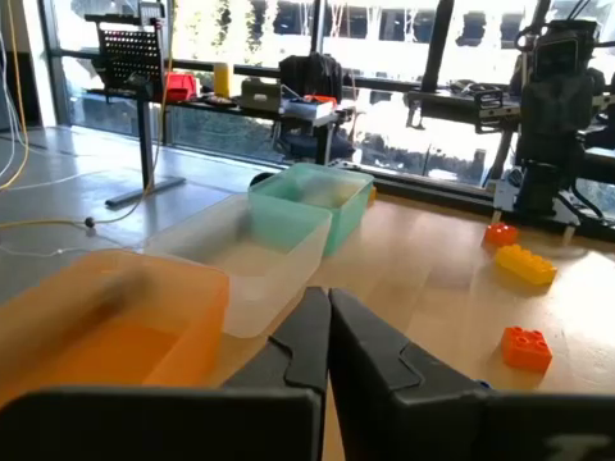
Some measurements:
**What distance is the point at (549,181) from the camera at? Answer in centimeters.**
Around 67.3cm.

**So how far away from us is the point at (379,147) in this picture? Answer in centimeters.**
I'd say 316.9cm.

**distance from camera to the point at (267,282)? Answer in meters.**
The camera is 0.349m from the point at (267,282).

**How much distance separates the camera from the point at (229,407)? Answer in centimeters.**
Maybe 3.5cm.

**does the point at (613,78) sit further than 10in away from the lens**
yes

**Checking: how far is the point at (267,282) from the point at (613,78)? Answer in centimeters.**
Approximately 47.3cm.

